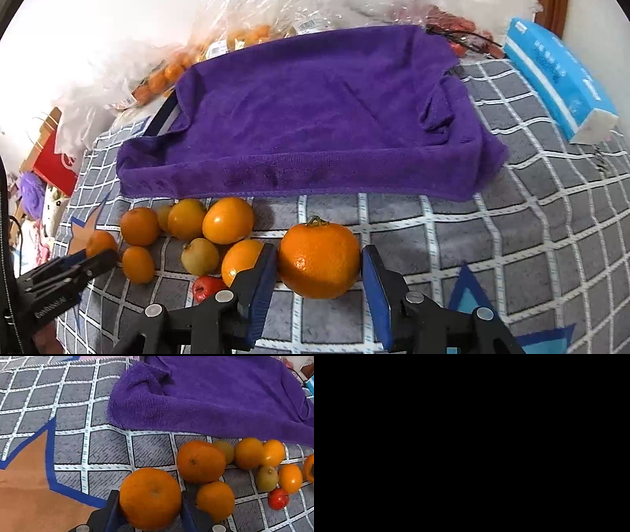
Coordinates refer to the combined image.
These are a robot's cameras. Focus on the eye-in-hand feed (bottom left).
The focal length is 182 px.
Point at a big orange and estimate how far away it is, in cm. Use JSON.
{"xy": [150, 495], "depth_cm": 9.8}
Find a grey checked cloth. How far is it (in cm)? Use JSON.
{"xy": [15, 409], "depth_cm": 16.5}
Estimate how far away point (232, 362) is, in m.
0.28
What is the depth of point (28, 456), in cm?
13.7
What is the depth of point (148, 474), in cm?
10.8
